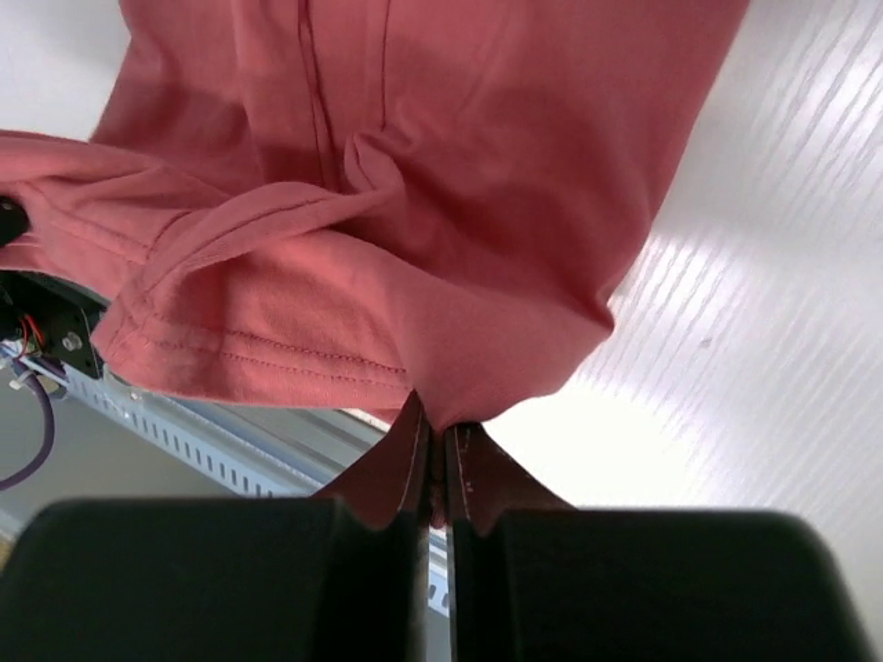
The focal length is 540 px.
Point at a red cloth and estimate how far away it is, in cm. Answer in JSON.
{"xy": [329, 203], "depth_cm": 15.5}
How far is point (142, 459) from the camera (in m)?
0.445
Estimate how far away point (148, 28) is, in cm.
23.5
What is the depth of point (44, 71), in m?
0.290
